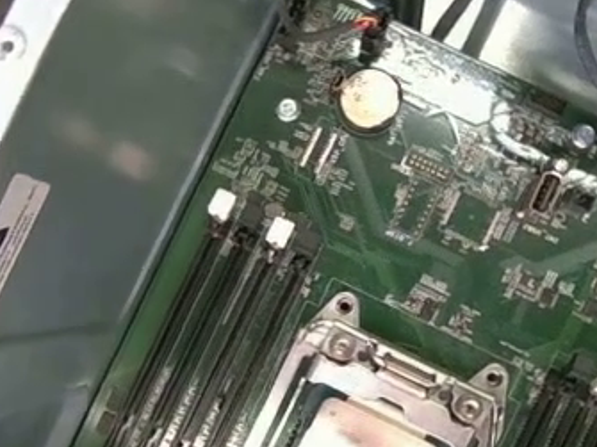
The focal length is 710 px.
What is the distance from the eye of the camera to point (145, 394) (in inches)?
9.25

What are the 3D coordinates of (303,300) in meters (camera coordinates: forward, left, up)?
(0.238, -0.002, -0.026)

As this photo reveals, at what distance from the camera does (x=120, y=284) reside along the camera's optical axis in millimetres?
218

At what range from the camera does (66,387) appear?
213 mm

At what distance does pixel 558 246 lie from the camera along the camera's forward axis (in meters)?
0.238

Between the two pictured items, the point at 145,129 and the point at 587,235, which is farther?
the point at 587,235

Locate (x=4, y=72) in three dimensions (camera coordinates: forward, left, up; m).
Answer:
(0.096, 0.039, 0.020)

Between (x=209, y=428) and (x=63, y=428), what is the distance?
48 millimetres

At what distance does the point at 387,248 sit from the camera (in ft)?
0.786

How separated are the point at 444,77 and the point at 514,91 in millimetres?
24

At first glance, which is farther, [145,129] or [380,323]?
[380,323]

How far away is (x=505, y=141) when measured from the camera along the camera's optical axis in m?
0.242

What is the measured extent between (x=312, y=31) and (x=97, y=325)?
11.6 centimetres

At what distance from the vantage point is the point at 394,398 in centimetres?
22.7

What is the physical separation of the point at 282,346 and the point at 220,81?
8.8cm

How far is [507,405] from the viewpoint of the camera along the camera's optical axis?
232 millimetres

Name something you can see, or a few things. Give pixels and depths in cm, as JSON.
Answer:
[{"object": "cpu cover", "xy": [466, 415], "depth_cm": 22.5}]

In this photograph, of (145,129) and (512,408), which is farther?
(512,408)
